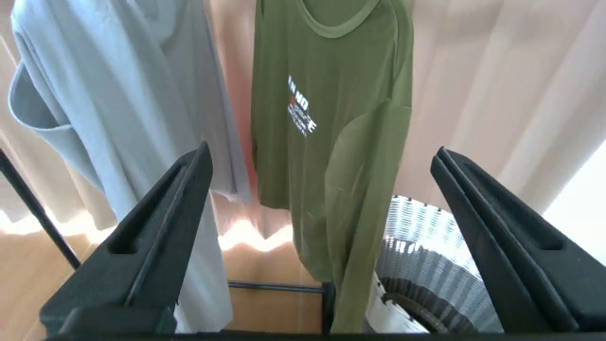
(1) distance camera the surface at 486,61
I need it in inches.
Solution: About 29.4 inches from the camera.
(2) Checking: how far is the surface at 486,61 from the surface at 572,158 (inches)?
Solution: It comes to 15.9 inches.
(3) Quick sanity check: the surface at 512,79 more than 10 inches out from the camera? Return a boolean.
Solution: true
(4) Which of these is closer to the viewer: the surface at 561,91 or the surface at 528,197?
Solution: The surface at 561,91.
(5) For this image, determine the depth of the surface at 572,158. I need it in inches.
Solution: Roughly 33.7 inches.
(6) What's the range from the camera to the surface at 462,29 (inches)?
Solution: 28.0 inches from the camera.
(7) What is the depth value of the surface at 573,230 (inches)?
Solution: Approximately 34.5 inches.
